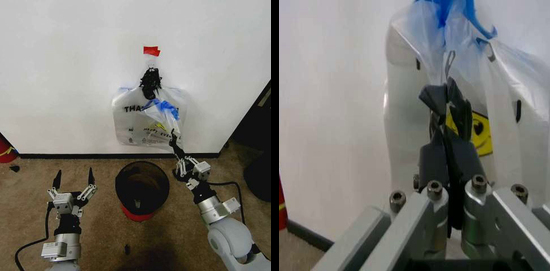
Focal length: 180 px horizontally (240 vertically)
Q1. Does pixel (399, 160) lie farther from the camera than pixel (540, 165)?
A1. Yes

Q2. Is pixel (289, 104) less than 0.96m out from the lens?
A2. Yes

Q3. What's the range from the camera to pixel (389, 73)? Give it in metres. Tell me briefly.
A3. It's about 0.464m away.

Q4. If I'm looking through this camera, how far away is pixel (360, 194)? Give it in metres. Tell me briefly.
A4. 0.598m.

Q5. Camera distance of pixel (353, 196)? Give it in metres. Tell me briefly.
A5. 0.615m, roughly.

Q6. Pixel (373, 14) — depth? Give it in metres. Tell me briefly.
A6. It's roughly 0.458m from the lens.

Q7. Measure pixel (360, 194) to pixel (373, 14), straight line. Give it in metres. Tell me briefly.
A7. That's roughly 0.400m.

